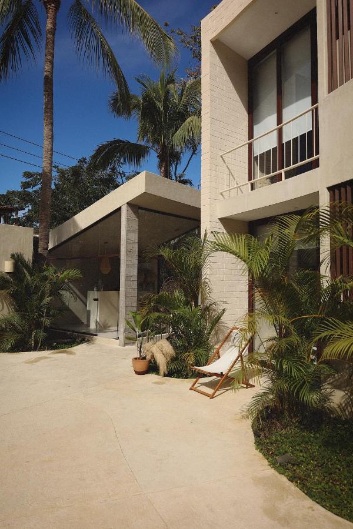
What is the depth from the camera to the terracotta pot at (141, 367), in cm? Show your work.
Edge pixels: (140, 357), (140, 375)
Physical size parallel to the image plane ≈ 31.3 cm
Size in the image = 375 − 357 = 18 px
Focal length ≈ 340 px
Distance = focal length × physical size ÷ size in the image = 340 × 31.3 ÷ 18 = 591.2 cm
